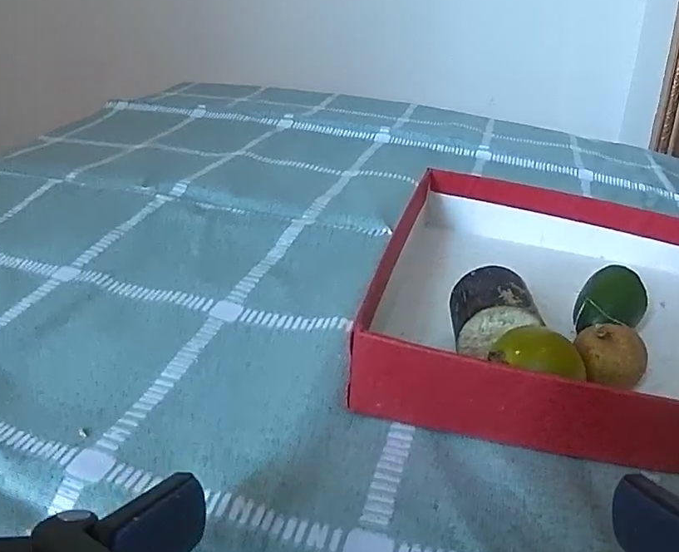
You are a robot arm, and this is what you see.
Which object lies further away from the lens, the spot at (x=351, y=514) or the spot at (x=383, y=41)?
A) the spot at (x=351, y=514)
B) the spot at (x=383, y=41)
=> B)
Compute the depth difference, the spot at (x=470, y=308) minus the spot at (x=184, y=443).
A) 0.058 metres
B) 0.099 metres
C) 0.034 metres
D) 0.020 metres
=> C)
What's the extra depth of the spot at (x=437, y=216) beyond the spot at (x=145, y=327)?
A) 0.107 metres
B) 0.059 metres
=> A)
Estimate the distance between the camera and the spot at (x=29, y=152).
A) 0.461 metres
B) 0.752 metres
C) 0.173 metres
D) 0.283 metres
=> A)
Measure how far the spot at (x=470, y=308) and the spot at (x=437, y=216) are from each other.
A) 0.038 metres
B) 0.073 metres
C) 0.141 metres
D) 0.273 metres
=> C)
